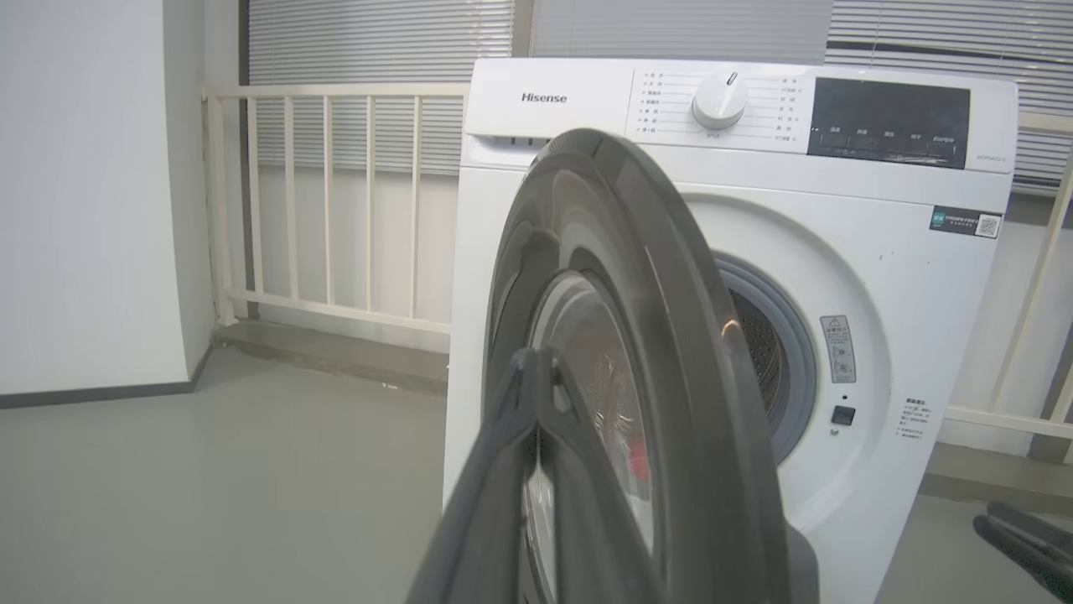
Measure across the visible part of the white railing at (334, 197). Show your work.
Actual span ≈ 80.9 cm
Edge pixels: (332, 315), (336, 85)
Apparent span = √((336 - 332)² + (315 - 85)²) = 230 px
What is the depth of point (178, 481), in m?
0.924
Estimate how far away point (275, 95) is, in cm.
140.6
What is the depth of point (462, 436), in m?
0.593
